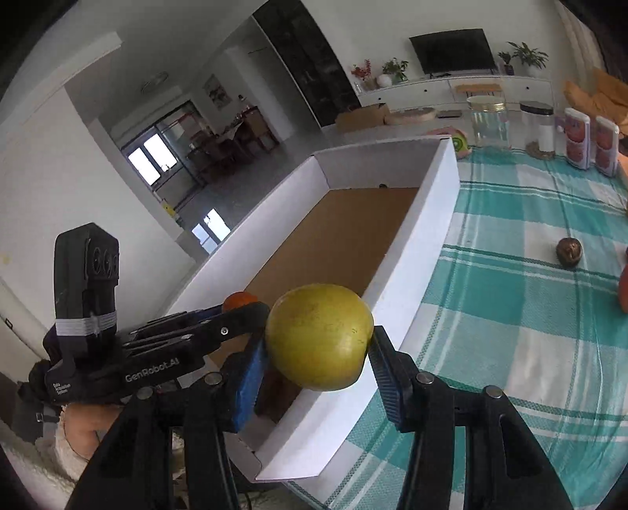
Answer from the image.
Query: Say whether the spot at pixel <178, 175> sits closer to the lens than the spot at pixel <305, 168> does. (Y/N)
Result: N
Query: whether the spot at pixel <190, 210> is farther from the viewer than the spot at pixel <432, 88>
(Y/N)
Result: Y
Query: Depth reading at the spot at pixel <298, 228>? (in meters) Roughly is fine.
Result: From the lens, the spot at pixel <298, 228> is about 0.5 m away.
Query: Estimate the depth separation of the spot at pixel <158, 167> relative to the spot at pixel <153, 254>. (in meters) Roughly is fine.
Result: The depth of the spot at pixel <158, 167> exceeds that of the spot at pixel <153, 254> by 2.1 m.
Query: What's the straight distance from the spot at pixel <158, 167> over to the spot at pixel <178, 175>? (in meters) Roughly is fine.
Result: A string stretched from the spot at pixel <158, 167> to the spot at pixel <178, 175> would measure 0.5 m.
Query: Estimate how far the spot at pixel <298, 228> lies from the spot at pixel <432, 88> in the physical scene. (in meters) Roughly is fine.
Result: The spot at pixel <432, 88> and the spot at pixel <298, 228> are 2.6 m apart.
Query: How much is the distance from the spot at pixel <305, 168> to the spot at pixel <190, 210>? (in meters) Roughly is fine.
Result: The distance from the spot at pixel <305, 168> to the spot at pixel <190, 210> is 4.1 m.
